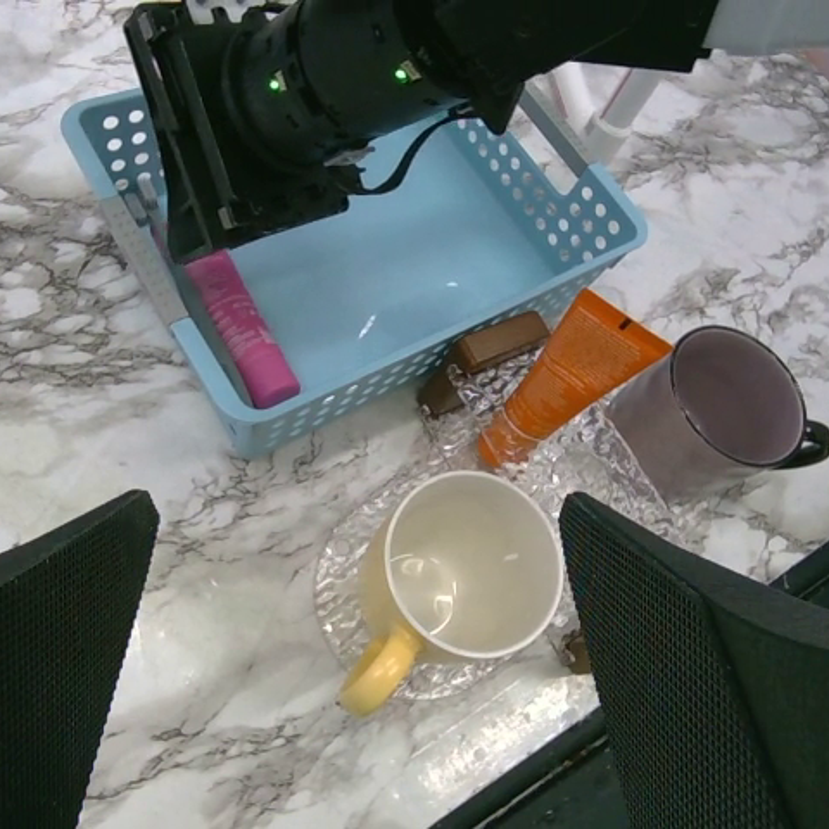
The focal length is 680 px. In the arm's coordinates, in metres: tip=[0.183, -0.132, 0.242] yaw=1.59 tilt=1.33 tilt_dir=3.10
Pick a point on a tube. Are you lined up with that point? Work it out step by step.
Tube: at (598, 346)
Where the gripper would land if lowered straight down: (272, 648)
Gap right in the picture ≈ 0.125 m
Gap up in the picture ≈ 0.114 m
Picture right, in the arm's axes = (cos(yaw), sin(yaw)) = (cos(1.59), sin(1.59)) = (-0.019, 1.000)
Picture up, in the arm's axes = (-sin(yaw), cos(yaw)) = (-1.000, -0.019)
Move = gap right × picture right + gap up × picture up = 0.125 × (-0.019, 1.000) + 0.114 × (-1.000, -0.019) = (-0.116, 0.123) m
Target = tip + move = (0.183, -0.132) + (-0.116, 0.123) = (0.067, -0.009) m
Distance to move = √((-0.116)² + 0.123²) = 0.169 m
Lined up (within 0.02 m)? 0.169 ≥ 0.02, so no
